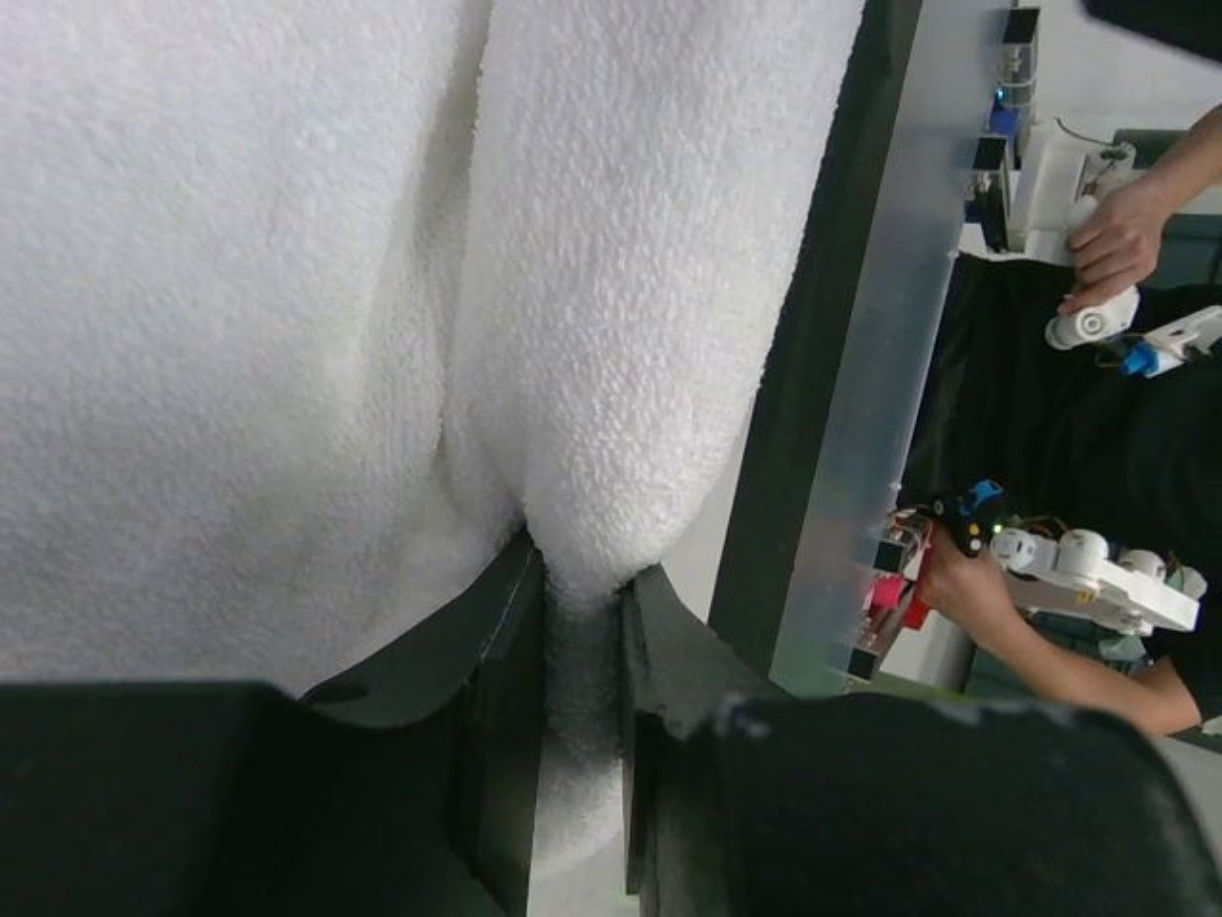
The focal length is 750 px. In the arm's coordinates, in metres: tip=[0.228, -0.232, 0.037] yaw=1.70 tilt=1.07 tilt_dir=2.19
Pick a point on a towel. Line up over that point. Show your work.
Towel: pixel (379, 285)
Where the gripper would land: (465, 511)
Error right in the picture ~ -0.016 m
Error up in the picture ~ 0.053 m
Picture right, in the arm's axes = (cos(yaw), sin(yaw)) = (cos(1.70), sin(1.70)) = (-0.129, 0.992)
Picture up, in the arm's axes = (-sin(yaw), cos(yaw)) = (-0.992, -0.129)
Move = error right * picture right + error up * picture up = -0.016 * (-0.129, 0.992) + 0.053 * (-0.992, -0.129) = (-0.051, -0.023) m
New position = tip + move = (0.228, -0.232) + (-0.051, -0.023) = (0.177, -0.255) m
Length of the move = sqrt((-0.051)**2 + (-0.023)**2) = 0.056 m
Lined up before the move (within 0.02 m)? 0.056 >= 0.02, so no
